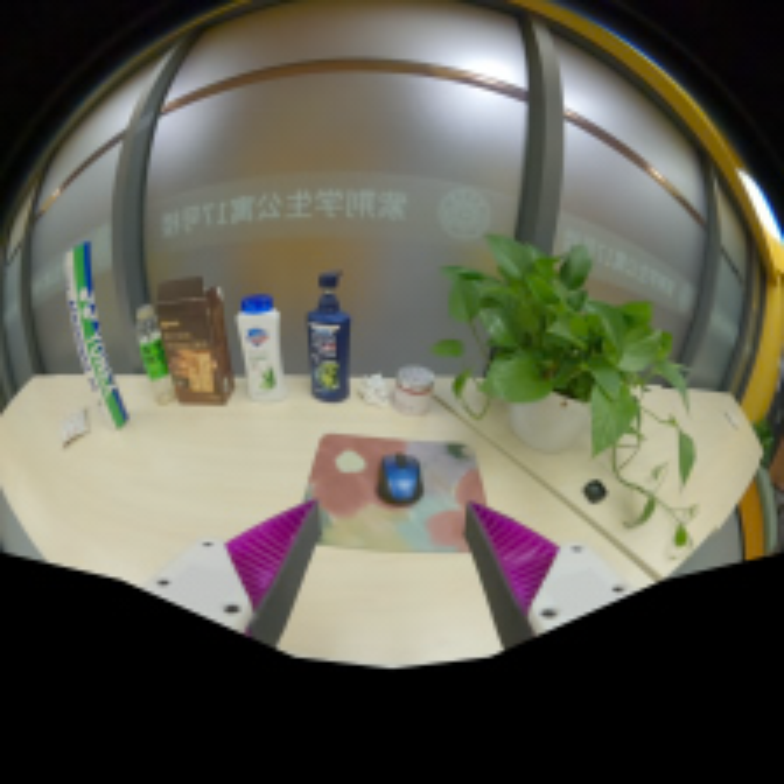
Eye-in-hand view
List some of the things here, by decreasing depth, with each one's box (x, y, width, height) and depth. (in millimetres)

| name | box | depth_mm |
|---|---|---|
| crumpled white tissue | [357, 374, 31, 32] | 588 |
| small round jar | [392, 364, 42, 52] | 543 |
| dark blue pump bottle | [308, 270, 42, 132] | 497 |
| white bottle with blue cap | [238, 294, 49, 108] | 474 |
| green bottle | [136, 304, 39, 102] | 456 |
| floral mouse pad | [304, 434, 182, 119] | 446 |
| potted green plant | [444, 234, 252, 312] | 441 |
| brown box | [158, 276, 76, 130] | 435 |
| small black cube | [584, 480, 25, 24] | 406 |
| blue computer mouse | [378, 455, 46, 49] | 393 |

